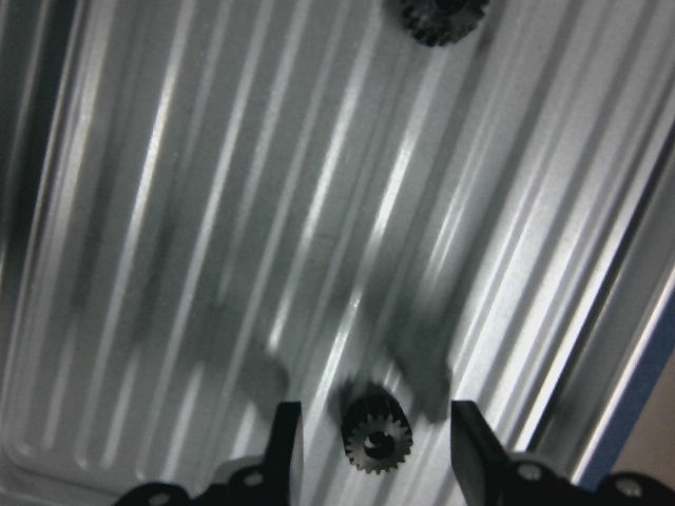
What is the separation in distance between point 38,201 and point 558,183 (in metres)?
0.153

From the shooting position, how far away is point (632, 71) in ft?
0.456

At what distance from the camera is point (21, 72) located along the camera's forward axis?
13.6 centimetres

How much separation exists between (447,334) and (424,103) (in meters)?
0.071

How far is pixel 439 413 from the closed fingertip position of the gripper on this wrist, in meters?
0.021

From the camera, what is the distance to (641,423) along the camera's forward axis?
162 millimetres

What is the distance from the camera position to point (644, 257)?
15.0 centimetres

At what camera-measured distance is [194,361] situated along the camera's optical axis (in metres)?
0.155

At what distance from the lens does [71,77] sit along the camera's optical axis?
0.136 m

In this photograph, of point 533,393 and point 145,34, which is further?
point 533,393

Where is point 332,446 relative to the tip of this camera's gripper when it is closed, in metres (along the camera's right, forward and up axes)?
(-0.014, 0.002, -0.006)

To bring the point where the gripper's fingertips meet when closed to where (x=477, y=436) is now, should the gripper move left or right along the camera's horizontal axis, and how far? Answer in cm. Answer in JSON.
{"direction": "right", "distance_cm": 2.5}

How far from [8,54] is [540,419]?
0.641 ft

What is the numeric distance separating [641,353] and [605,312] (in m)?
0.017

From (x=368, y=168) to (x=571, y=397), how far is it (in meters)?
0.101

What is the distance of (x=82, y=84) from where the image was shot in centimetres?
13.7

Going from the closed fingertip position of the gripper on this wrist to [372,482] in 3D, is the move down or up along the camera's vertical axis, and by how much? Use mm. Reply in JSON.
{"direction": "down", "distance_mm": 20}

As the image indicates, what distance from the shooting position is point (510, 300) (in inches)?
6.03

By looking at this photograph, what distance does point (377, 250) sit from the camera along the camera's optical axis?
5.85 inches

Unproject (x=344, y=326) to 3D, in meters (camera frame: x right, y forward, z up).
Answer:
(0.001, 0.154, -0.023)

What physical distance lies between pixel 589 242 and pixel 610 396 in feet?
0.167

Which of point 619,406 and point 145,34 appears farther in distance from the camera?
point 619,406

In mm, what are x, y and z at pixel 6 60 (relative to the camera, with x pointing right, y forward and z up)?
(-93, 136, 54)

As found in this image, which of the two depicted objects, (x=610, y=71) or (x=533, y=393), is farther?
(x=533, y=393)

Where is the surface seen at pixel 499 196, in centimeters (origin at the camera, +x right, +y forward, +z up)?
(4.7, 14.6, 1.7)
